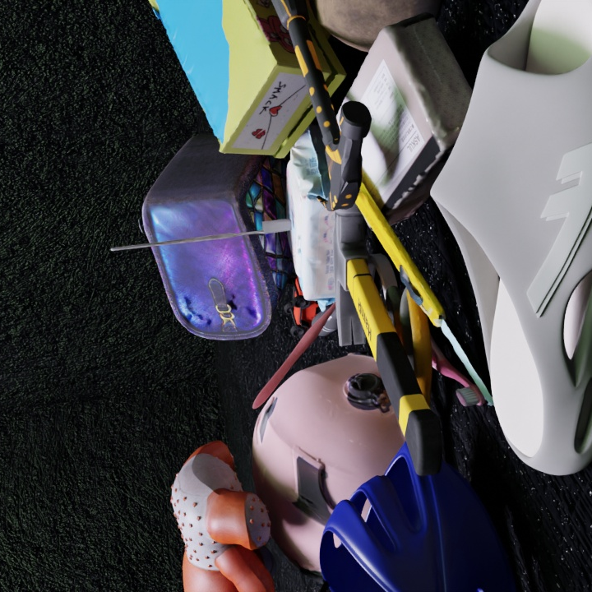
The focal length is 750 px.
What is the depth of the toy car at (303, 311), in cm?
101.5
